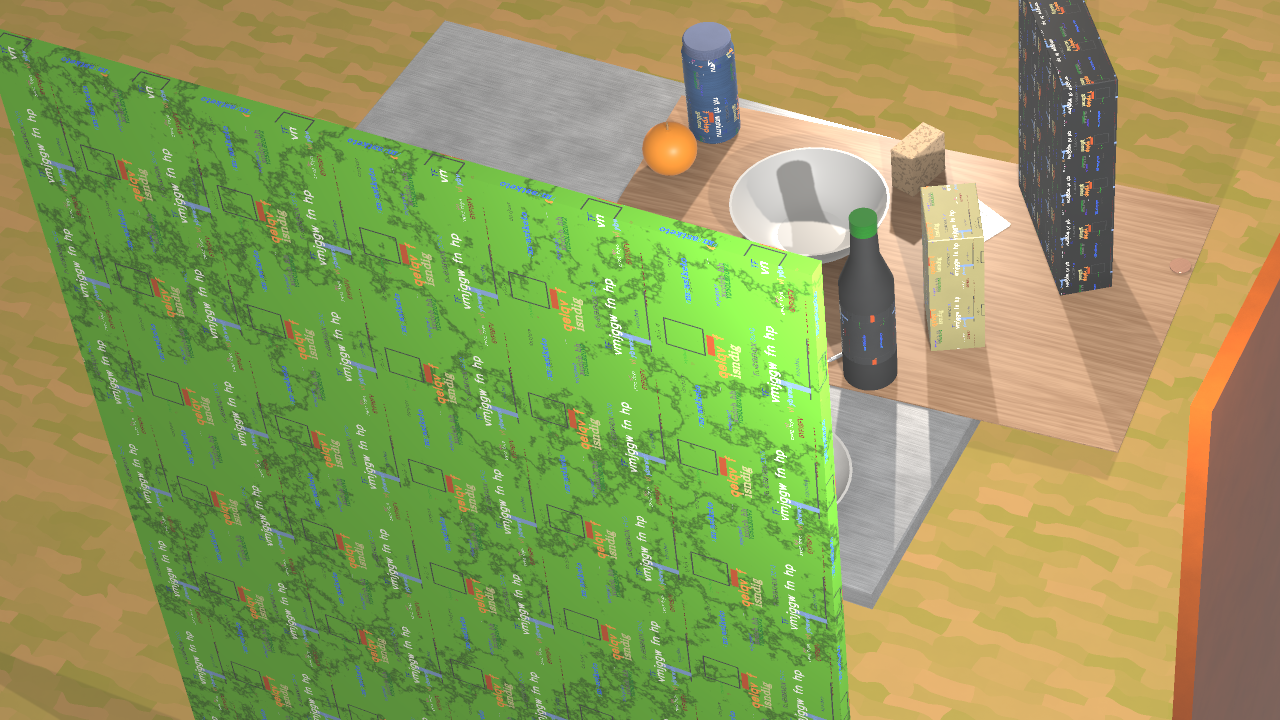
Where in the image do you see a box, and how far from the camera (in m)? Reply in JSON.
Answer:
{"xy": [953, 266], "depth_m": 3.271}

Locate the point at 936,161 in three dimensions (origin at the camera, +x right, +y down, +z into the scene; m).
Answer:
(0.346, -0.232, 3.546)

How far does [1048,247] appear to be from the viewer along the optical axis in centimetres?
342.3

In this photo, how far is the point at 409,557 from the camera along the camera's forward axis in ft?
10.818

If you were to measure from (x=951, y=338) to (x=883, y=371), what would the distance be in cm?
9.3

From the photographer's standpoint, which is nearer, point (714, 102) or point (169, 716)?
point (714, 102)

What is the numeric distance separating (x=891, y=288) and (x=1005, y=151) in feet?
4.963

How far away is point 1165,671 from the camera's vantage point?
13.011 feet

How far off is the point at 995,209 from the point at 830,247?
0.199 meters

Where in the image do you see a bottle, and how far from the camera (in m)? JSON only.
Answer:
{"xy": [867, 308], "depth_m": 3.239}

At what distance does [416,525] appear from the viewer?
324.7 cm

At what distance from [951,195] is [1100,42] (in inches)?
8.98

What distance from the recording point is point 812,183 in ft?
11.626

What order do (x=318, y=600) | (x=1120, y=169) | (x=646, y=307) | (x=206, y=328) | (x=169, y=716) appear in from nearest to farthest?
(x=646, y=307) < (x=206, y=328) < (x=318, y=600) < (x=169, y=716) < (x=1120, y=169)

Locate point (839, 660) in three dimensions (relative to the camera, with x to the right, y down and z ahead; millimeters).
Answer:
(201, 303, 3059)

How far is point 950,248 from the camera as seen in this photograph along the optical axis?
3252 mm

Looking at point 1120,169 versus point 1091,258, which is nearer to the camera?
point 1091,258

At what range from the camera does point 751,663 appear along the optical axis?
10.263ft

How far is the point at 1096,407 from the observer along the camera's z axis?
3.281 metres
